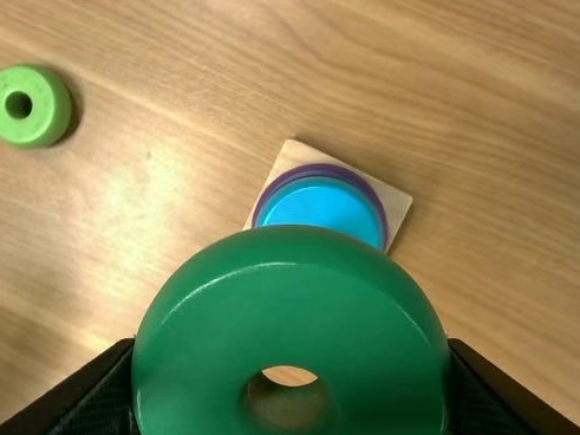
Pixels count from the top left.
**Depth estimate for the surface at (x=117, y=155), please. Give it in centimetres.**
30.0cm

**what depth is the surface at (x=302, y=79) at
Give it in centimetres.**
28.5cm

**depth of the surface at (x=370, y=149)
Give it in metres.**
0.288m

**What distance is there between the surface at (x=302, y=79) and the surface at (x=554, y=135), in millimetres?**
159mm

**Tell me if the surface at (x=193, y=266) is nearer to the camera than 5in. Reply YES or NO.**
YES

